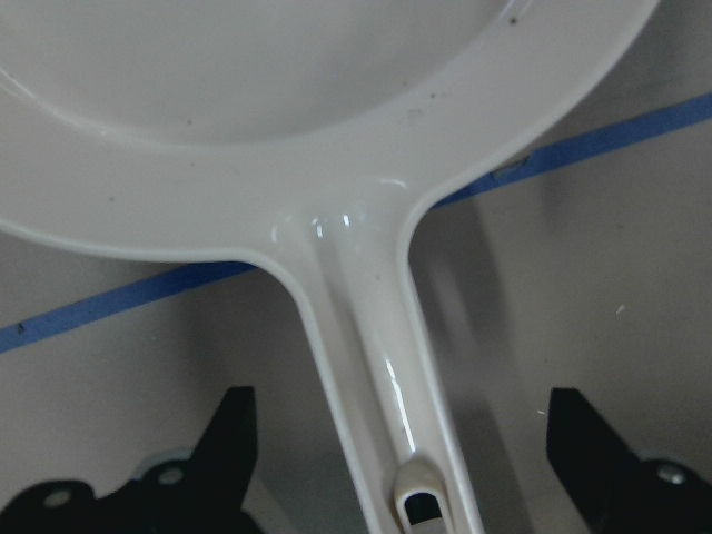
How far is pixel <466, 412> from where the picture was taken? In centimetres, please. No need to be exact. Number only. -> 23
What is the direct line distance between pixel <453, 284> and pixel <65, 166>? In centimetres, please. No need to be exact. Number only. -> 14
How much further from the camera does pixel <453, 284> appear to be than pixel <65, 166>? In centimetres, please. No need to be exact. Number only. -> 4
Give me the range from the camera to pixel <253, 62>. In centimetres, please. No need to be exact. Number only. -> 17
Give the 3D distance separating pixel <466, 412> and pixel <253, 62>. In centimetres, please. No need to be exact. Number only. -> 17
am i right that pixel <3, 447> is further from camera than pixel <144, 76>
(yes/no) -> Yes.
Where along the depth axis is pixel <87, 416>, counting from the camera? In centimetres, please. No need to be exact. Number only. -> 21
